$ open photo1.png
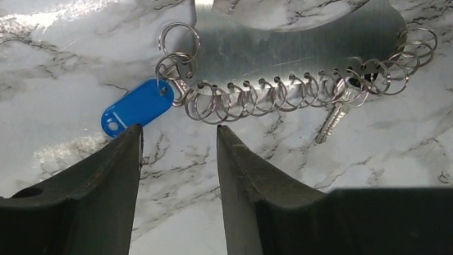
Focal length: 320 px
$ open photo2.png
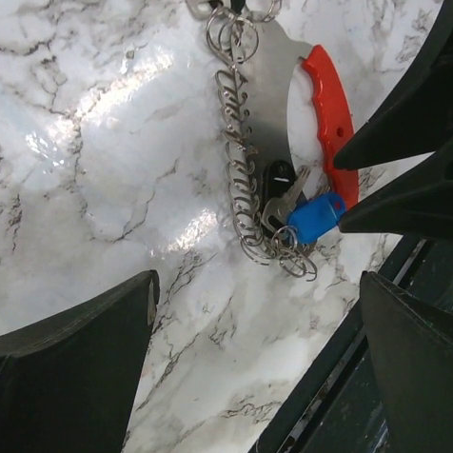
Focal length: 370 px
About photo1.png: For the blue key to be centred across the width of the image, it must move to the right.
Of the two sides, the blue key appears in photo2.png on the right.
